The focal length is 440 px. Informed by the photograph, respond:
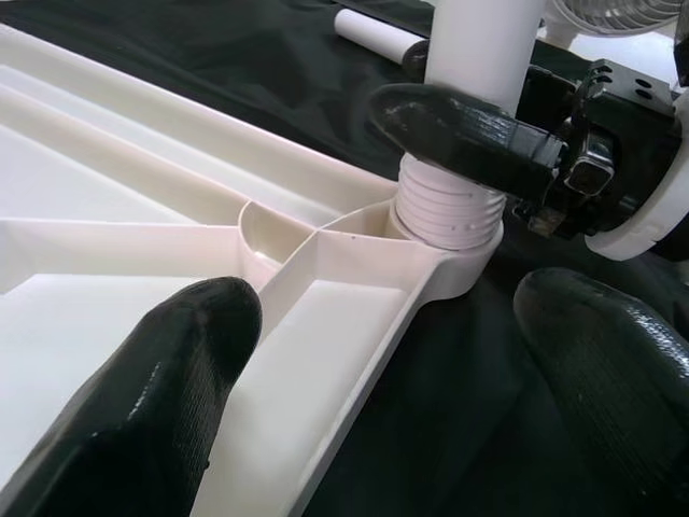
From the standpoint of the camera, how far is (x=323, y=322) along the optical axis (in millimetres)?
171

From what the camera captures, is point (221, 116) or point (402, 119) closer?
point (402, 119)

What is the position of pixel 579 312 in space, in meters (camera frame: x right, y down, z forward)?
(0.042, 0.010, 0.080)

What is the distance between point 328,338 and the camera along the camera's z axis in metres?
0.166

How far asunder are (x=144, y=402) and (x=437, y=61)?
14.0cm

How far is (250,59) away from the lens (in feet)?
1.108

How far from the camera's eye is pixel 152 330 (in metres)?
0.069

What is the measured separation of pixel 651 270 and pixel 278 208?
0.190m

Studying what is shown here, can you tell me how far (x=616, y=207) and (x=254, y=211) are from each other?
0.140 m

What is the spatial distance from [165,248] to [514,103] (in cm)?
14.0

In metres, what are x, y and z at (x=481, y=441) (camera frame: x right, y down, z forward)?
(0.047, 0.066, 0.156)

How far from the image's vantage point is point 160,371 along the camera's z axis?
2.44 inches

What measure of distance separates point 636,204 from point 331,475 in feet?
0.456

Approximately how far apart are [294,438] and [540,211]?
0.117 metres

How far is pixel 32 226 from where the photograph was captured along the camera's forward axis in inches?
6.47

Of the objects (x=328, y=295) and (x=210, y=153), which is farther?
(x=210, y=153)

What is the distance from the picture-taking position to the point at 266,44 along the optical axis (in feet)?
1.175

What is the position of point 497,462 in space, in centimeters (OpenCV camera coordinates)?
(5.1, 7.1, 15.1)

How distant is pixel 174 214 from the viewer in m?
0.206

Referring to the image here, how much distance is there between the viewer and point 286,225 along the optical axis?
18.7 centimetres

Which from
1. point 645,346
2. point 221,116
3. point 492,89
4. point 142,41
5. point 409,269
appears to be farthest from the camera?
point 142,41

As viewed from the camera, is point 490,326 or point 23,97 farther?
point 23,97

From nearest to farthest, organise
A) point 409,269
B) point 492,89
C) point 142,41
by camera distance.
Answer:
point 492,89, point 409,269, point 142,41
